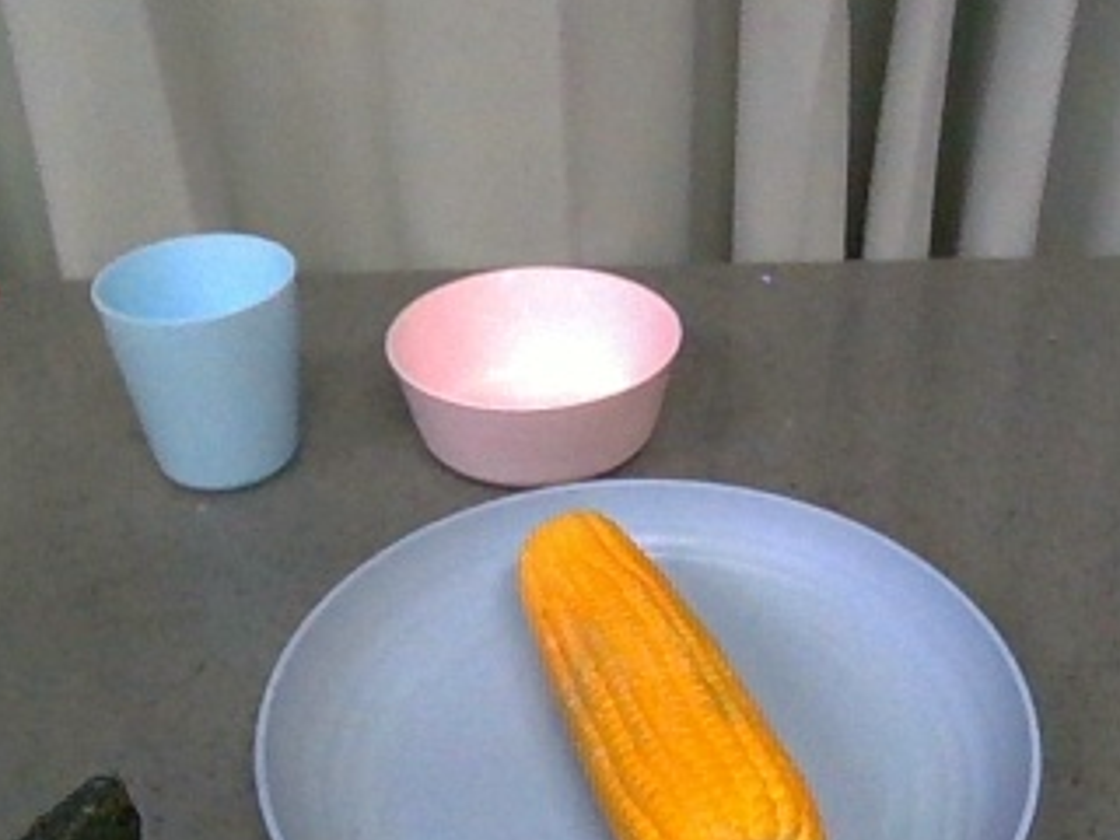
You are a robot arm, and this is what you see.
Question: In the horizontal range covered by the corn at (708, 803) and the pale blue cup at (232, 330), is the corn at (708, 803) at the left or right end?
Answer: right

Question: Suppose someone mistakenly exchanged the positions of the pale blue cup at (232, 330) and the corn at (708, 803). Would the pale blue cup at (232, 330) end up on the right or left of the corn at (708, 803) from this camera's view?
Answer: right

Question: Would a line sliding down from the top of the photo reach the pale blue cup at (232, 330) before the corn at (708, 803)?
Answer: yes

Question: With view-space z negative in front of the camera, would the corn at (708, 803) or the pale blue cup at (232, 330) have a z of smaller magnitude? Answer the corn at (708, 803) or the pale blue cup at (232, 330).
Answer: the corn

